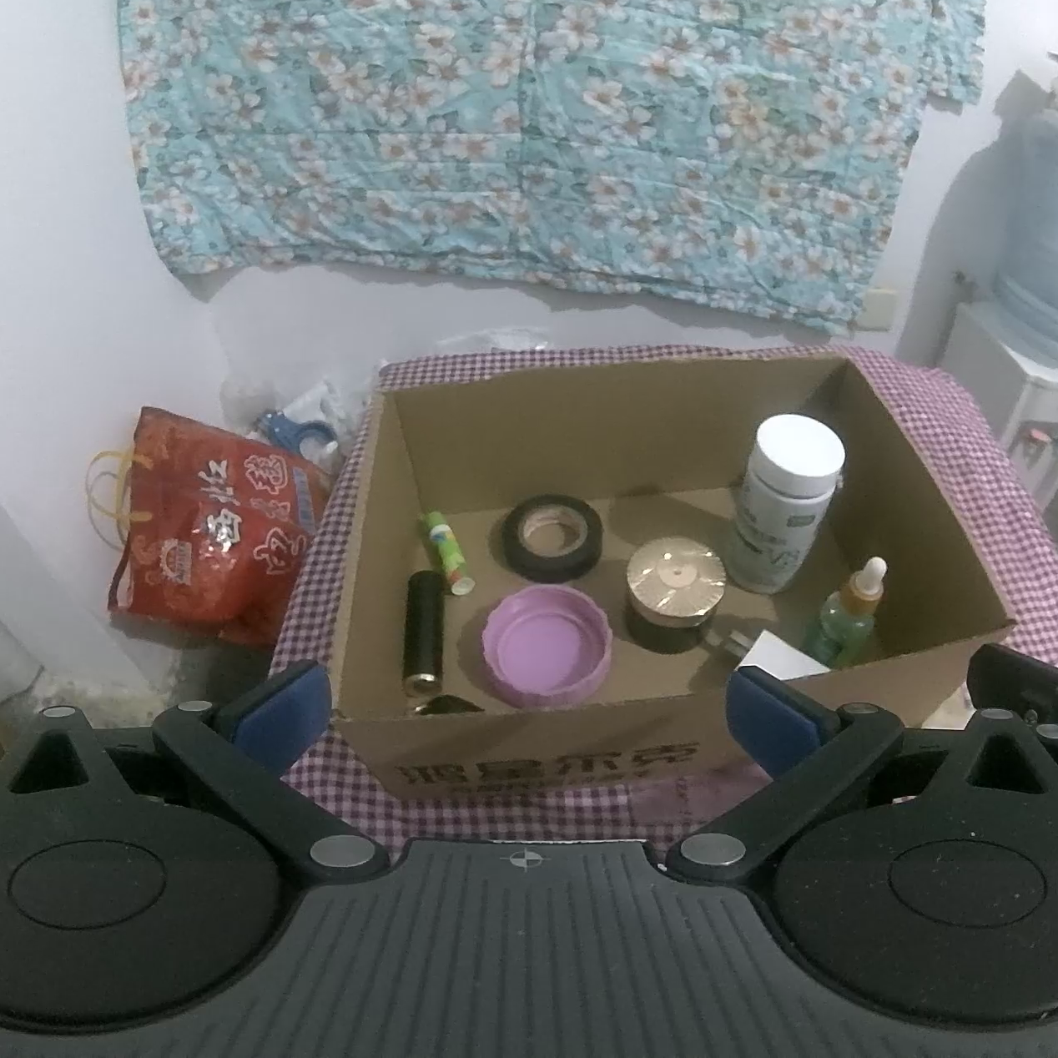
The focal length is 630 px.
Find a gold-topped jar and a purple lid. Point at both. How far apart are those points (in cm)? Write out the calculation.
Gold-topped jar: pixel (675, 583), depth ≈ 33.5 cm
Purple lid: pixel (546, 646), depth ≈ 35.4 cm
Offset across the image ≈ 8.0 cm
Depth offset = 35.4 − 33.5 = 1.9 cm
Total distance = √(offset across the image² + depth offset²) = √(8.0² + 1.9²) = 8.2 cm
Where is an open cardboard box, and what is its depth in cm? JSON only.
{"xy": [936, 508], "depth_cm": 27.9}
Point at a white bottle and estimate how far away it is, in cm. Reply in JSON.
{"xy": [786, 508], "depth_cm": 31.7}
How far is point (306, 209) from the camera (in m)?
0.860
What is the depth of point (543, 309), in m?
1.017
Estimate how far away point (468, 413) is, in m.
0.379
